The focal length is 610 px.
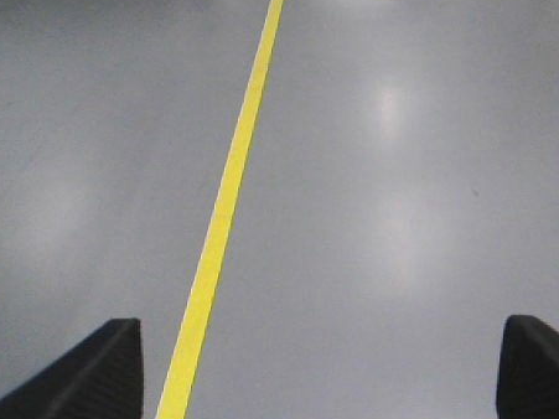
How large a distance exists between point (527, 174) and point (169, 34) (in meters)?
1.48

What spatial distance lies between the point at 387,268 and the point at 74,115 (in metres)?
1.14

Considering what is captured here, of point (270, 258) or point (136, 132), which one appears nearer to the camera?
point (270, 258)

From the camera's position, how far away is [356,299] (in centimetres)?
143.6

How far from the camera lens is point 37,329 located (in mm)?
1374

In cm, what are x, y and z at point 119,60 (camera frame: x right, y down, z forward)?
(-58.3, -54.9, 230.3)

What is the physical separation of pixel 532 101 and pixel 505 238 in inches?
30.55

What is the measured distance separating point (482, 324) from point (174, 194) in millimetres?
885

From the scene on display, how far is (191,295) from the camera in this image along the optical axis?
4.743 feet

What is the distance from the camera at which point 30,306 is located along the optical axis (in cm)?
142.2

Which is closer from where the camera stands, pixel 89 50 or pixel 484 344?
pixel 484 344

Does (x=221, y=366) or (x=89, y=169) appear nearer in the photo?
(x=221, y=366)

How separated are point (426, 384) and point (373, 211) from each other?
0.55 m

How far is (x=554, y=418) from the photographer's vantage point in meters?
0.10

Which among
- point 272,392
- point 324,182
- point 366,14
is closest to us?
point 272,392

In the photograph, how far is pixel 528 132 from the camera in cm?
198.8

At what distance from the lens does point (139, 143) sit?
1906 millimetres

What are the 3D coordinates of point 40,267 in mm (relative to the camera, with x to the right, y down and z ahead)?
(-568, 138, 1514)

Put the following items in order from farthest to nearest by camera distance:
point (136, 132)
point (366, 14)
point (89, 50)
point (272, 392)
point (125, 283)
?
point (366, 14) > point (89, 50) > point (136, 132) > point (125, 283) > point (272, 392)

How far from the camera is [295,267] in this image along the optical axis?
1.51m

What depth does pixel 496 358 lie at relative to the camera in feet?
4.30

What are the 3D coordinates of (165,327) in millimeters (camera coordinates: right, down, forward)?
(-250, 261, 1375)

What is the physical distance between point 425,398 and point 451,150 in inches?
35.76
